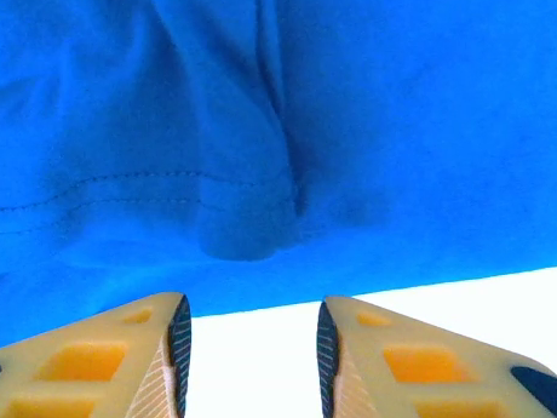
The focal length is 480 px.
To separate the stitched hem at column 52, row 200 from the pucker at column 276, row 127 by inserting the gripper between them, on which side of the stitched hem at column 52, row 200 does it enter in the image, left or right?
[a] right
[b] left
[a] right
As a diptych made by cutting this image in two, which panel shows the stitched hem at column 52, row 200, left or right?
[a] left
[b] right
[a] left
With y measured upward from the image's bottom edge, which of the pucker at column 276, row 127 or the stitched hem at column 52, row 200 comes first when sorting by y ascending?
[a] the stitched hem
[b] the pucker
[a] the stitched hem
